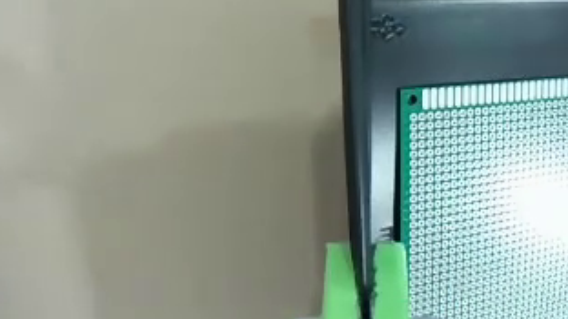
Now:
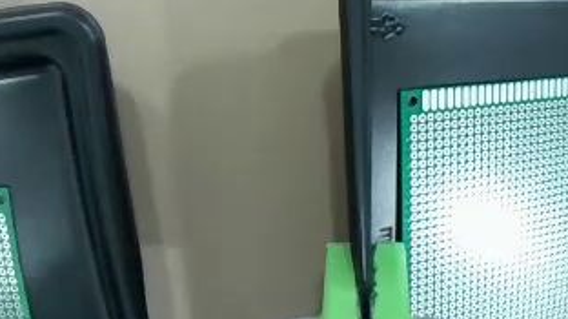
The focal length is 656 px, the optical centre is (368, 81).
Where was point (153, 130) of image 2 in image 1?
out of view
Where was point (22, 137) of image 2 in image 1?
out of view
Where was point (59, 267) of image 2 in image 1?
out of view
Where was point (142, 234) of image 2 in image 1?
out of view
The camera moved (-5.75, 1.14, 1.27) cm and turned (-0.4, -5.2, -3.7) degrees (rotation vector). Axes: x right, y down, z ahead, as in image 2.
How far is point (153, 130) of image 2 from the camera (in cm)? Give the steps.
Match in image 1: out of view, so can't triangulate
Estimated depth ≈ 16.7 cm
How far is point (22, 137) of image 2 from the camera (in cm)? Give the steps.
Match in image 1: out of view, so can't triangulate
Estimated depth ≈ 15.2 cm
